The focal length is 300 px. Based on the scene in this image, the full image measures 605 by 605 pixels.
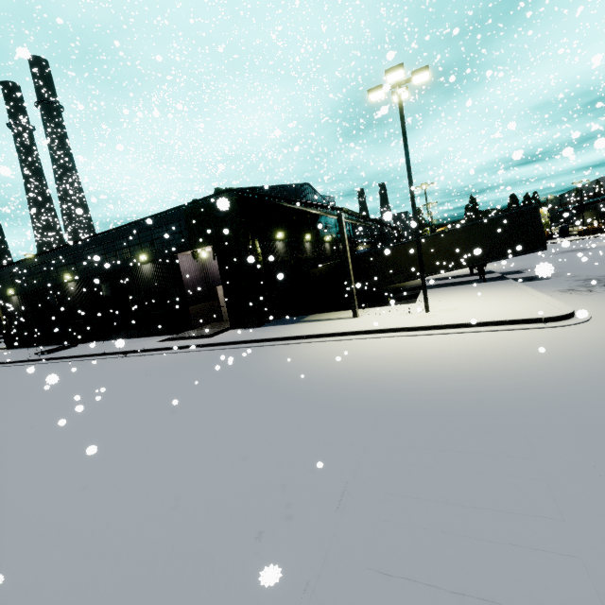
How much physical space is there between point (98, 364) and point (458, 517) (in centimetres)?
1797

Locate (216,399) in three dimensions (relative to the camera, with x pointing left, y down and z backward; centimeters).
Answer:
(238, 267, -832)

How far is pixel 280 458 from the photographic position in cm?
512

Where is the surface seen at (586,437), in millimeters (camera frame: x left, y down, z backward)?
(-4127, 1957, -4395)

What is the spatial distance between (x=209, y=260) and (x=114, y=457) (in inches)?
634

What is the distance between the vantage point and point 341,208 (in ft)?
47.2

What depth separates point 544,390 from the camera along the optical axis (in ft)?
19.2

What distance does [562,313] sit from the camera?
9766 millimetres

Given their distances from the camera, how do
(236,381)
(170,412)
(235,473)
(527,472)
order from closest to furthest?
(527,472) → (235,473) → (170,412) → (236,381)

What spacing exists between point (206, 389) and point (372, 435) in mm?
5694

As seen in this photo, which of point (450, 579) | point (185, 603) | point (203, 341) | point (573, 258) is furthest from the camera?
point (573, 258)

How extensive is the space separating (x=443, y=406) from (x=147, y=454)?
19.5 ft

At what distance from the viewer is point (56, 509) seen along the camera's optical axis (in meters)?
4.81

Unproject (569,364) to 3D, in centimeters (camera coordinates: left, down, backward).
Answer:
(-598, 139, -678)

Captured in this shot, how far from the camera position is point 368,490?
4098mm

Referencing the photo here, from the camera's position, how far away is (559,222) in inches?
3147

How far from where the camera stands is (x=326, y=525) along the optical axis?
3656 mm

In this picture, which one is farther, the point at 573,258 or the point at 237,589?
the point at 573,258

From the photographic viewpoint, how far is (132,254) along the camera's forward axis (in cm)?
2119

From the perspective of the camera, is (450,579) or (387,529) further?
(387,529)

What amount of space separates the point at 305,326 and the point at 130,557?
469 inches

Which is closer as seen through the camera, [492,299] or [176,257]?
[492,299]

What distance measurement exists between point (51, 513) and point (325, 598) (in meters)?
4.59
